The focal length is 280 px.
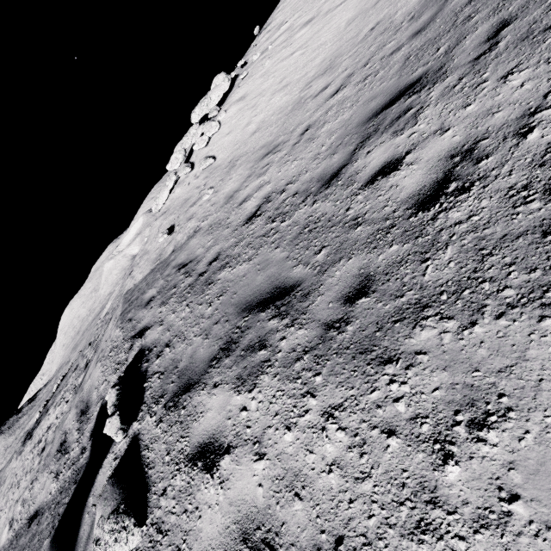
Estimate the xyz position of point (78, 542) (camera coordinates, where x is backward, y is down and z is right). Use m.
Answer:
(-3.53, 3.42, -2.52)

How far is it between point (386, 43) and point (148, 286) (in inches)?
360

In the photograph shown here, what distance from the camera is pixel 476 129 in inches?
119

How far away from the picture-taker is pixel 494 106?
3004mm

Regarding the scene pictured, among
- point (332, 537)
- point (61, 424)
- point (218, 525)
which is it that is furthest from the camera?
point (61, 424)

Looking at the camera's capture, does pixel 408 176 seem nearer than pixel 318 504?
No

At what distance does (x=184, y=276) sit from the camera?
6.76 m

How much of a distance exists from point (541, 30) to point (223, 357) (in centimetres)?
539

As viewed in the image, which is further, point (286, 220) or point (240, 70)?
point (240, 70)

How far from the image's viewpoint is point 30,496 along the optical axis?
6.39m

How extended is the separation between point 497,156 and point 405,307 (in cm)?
177

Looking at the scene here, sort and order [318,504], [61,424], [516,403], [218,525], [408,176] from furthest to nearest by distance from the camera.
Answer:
[61,424]
[408,176]
[218,525]
[318,504]
[516,403]

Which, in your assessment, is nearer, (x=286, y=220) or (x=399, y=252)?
(x=399, y=252)

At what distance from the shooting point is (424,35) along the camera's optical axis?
5449 mm

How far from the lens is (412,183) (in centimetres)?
328

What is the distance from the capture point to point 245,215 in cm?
668

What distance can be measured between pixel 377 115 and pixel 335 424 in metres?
5.06

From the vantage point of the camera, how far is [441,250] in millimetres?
2490

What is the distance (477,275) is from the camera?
2.12 m

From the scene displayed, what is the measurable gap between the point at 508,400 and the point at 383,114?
479cm

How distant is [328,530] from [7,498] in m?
26.0

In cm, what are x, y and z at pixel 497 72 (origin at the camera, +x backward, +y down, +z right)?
(-325, -239, 262)

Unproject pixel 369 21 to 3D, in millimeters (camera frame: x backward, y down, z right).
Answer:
(-8500, -7849, 2909)
